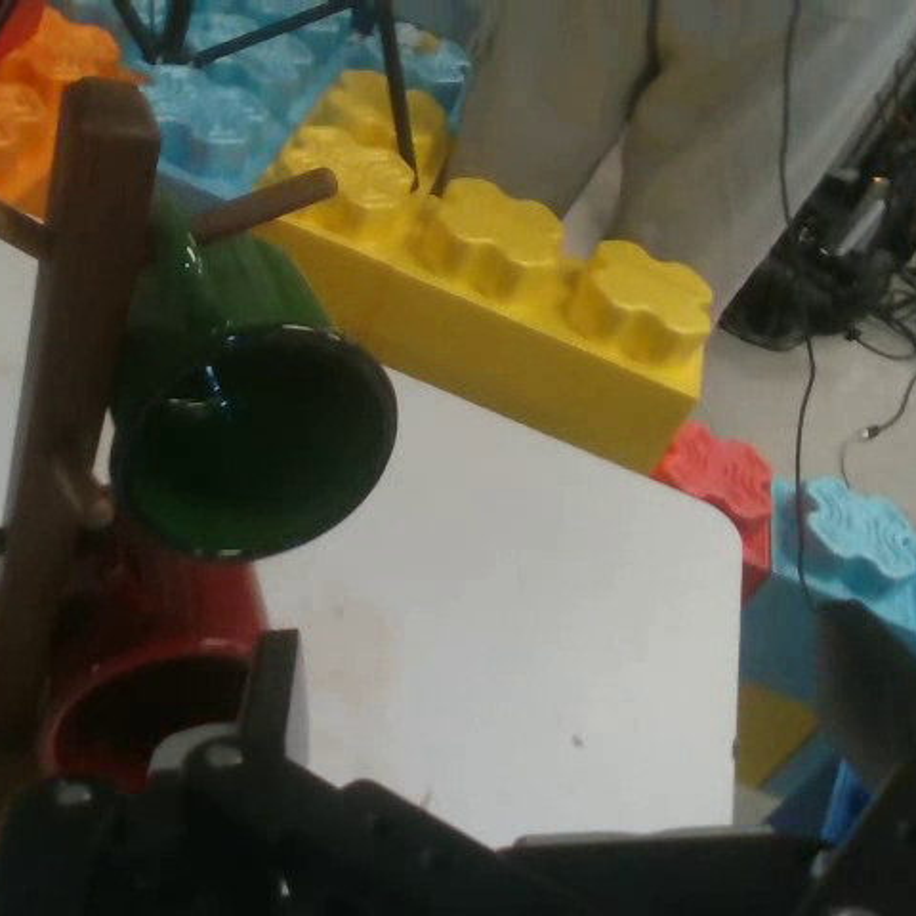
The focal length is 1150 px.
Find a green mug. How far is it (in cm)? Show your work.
Location: (256, 418)
Edge pixels: (218, 556), (290, 259)
Size in the image = sqrt((290 - 218)**2 + (556 - 259)**2) = 306 px
True size ~ 9.9 cm
Depth = focal length * true size / size in the image = 1150 * 9.9 / 306 = 37.2 cm
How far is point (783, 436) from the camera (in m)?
1.865
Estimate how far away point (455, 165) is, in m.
1.213
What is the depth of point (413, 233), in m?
1.076
